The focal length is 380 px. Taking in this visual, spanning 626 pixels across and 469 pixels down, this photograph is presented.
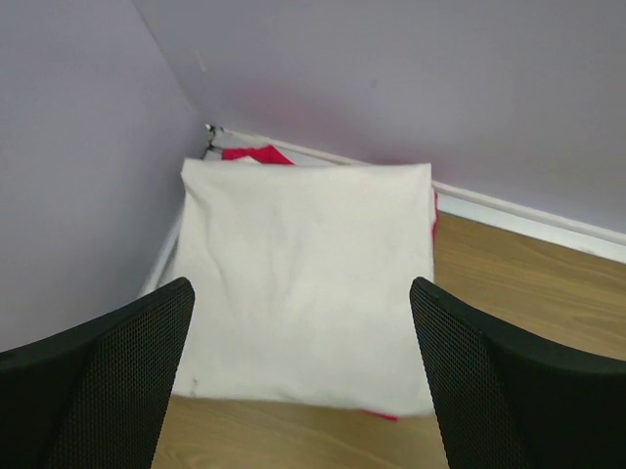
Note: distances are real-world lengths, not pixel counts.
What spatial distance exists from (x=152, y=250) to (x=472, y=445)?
0.429 m

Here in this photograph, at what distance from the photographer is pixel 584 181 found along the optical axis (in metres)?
0.340

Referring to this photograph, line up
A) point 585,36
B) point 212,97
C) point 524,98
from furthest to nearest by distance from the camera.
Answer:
point 212,97 → point 524,98 → point 585,36

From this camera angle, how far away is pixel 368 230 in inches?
14.41

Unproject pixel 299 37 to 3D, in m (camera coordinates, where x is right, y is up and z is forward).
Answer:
(-0.012, 0.156, 0.294)

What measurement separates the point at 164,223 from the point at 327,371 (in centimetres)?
26.5

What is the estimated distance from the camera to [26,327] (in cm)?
31.7

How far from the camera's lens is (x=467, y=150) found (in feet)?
1.180

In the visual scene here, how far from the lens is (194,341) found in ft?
1.195

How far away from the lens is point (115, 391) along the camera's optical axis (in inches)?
3.66

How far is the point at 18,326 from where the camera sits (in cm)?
30.8

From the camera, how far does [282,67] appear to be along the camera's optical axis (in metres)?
0.337

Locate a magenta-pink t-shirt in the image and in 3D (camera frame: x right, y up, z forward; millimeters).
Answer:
[255, 155], at (-68, 94, 432)

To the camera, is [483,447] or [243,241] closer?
[483,447]

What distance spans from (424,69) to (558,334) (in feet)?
0.947

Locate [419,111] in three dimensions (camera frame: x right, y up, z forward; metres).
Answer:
(0.089, 0.110, 0.329)

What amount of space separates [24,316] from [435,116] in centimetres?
38.2

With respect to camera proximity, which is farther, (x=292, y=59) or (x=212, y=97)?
(x=212, y=97)
